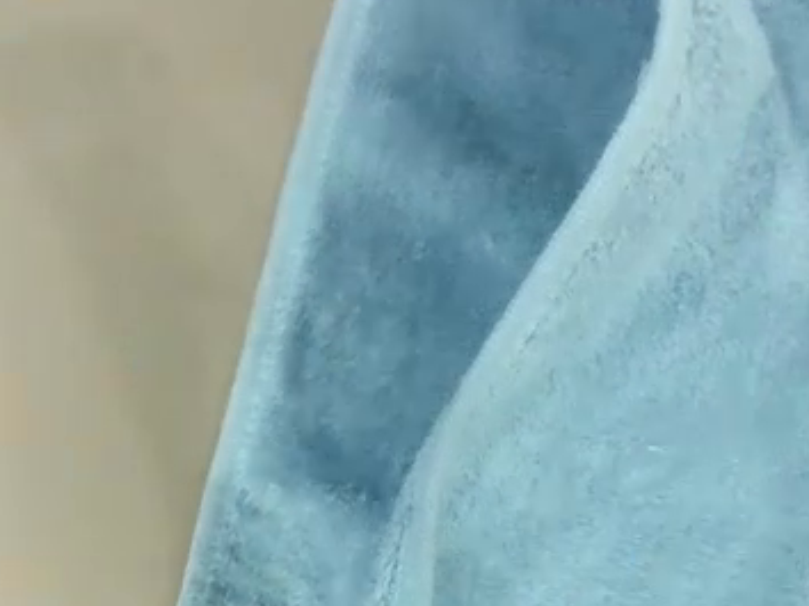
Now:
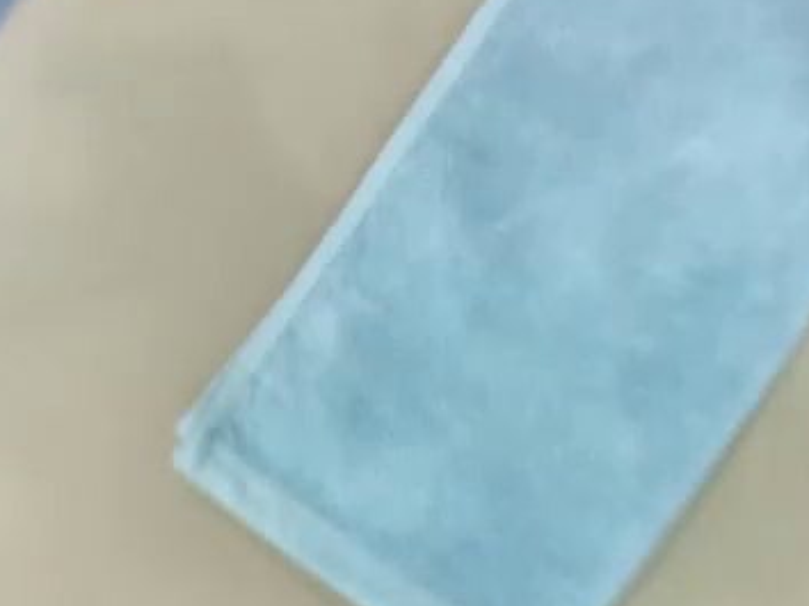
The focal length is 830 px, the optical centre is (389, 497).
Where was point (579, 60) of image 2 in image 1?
out of view
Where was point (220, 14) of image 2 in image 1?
out of view
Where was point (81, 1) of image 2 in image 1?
out of view
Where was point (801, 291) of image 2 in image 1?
out of view
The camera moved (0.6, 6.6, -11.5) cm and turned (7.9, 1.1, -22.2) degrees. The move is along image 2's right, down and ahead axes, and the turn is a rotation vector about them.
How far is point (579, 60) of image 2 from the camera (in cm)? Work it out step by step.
Same point in image 1: out of view, so can't triangulate
Estimated depth ≈ 28.6 cm
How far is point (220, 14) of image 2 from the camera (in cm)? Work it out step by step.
Same point in image 1: out of view, so can't triangulate
Estimated depth ≈ 29.0 cm
